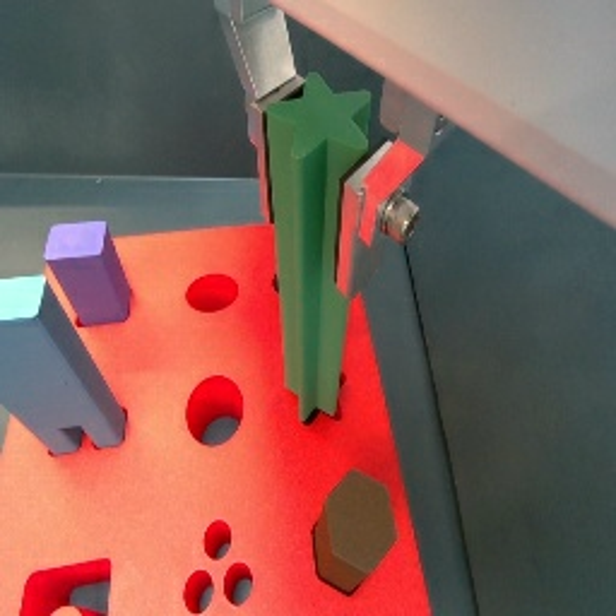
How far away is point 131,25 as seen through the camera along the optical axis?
32.2cm

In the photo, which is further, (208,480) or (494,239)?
(494,239)

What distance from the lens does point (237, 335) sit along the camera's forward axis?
0.257 m

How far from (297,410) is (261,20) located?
0.166m

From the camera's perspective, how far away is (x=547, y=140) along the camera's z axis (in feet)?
0.208

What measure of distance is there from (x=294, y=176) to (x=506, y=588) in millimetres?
227

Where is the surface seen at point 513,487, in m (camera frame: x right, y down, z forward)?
(0.135, 0.086, 0.237)

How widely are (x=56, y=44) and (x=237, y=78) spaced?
0.157 metres

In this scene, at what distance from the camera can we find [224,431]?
0.272m

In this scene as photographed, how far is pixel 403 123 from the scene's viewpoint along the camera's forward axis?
4.08 inches

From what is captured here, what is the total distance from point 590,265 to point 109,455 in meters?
0.313

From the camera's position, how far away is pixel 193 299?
28.3 centimetres

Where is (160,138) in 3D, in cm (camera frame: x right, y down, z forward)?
(-14.1, -12.7, 37.3)

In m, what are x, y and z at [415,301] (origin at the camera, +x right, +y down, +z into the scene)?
(0.104, -0.004, 0.342)

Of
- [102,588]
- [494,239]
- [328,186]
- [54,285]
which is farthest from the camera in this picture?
[494,239]

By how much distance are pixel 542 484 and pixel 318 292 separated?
0.174 metres

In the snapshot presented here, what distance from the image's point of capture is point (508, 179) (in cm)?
30.3

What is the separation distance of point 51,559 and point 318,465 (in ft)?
0.477

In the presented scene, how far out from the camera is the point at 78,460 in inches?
8.45

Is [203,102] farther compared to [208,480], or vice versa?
[203,102]

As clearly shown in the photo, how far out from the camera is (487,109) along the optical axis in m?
0.067

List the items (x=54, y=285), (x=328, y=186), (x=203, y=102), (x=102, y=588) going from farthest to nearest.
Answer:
1. (x=203, y=102)
2. (x=54, y=285)
3. (x=102, y=588)
4. (x=328, y=186)

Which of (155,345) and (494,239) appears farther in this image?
(494,239)
